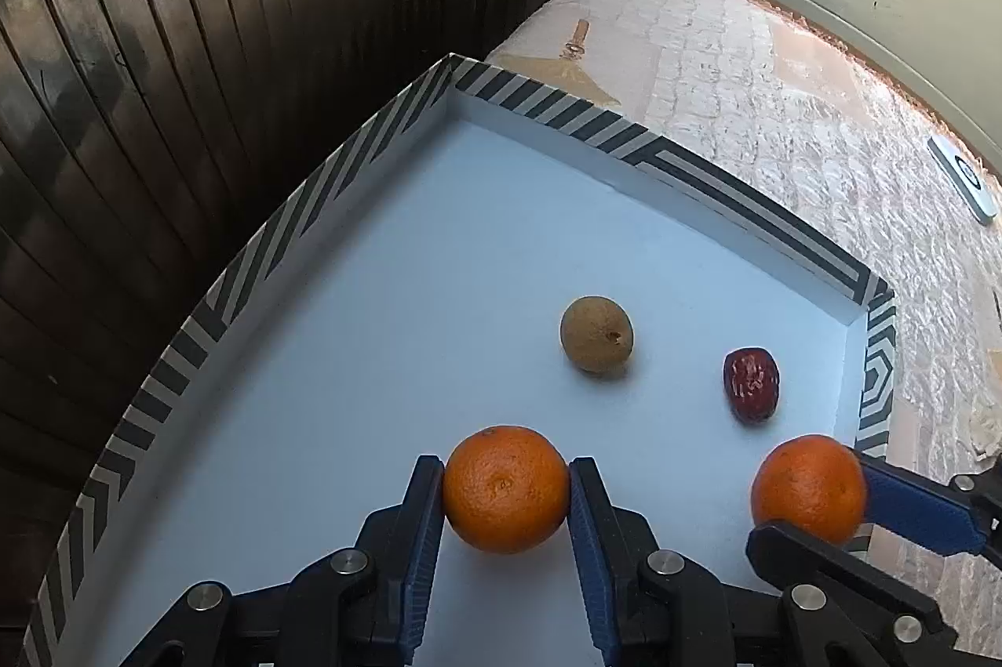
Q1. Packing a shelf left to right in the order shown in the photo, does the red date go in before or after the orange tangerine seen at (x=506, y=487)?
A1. After.

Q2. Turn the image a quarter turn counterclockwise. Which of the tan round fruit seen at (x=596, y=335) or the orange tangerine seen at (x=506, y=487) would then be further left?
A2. The tan round fruit.

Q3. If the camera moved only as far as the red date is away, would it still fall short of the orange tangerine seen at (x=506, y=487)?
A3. No.

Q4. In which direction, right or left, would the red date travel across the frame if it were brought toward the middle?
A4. Left.

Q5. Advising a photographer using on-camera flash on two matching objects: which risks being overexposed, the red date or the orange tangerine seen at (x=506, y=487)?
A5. The orange tangerine.

